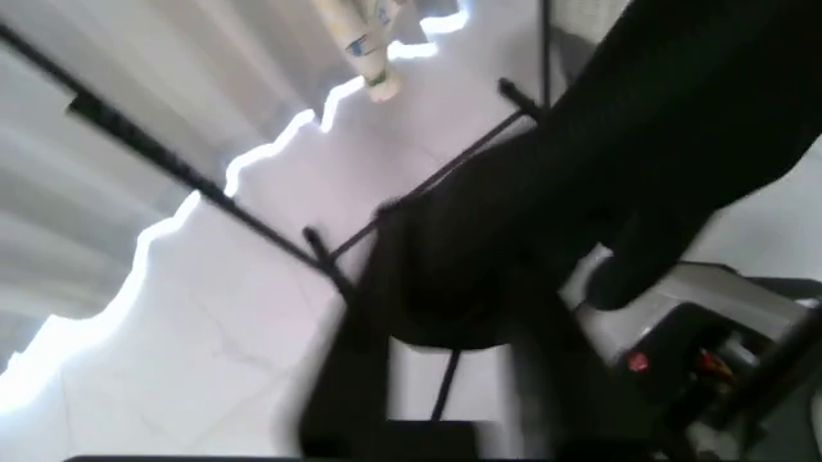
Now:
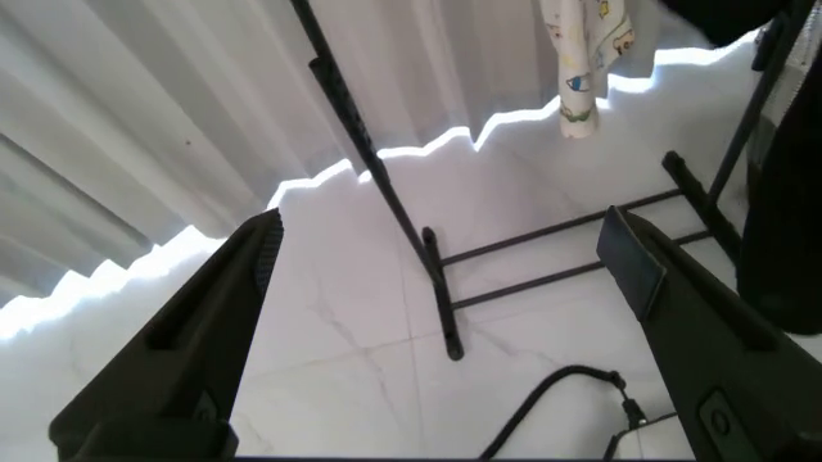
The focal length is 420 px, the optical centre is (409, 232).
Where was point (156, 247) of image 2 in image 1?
[15, 355]
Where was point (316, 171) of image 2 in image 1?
[174, 207]
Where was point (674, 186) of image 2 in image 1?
[516, 109]
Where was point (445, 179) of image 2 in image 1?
[307, 171]
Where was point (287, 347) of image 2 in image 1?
[207, 399]
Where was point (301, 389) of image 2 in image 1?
[237, 435]
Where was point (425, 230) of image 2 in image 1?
[305, 230]
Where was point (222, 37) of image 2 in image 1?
out of view
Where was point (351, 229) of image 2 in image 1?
[231, 254]
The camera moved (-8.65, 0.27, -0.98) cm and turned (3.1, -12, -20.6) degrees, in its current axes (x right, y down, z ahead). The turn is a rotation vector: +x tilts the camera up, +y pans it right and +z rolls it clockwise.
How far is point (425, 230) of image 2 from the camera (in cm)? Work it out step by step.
In image 1: (305, 230)
Lens distortion: small
Without the rotation = (305, 230) rotated by (-3.1, 12, 20.6) degrees = (396, 232)
Disparity in x = 396 - 425 = -29 px
Pixels from centre = 396 - 409 = -13 px
Depth = (focal length · move right - pixels from centre · move ahead) / disparity = (420 · (-8.65) - (-13) · (-0.98)) / (-29) = (-3633 - 12.74) / (-29) = -3645.74 / (-29) = 125.7 cm
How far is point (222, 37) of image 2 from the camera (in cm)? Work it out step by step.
In image 1: out of view, so can't triangulate
Depth ≈ 105.7 cm
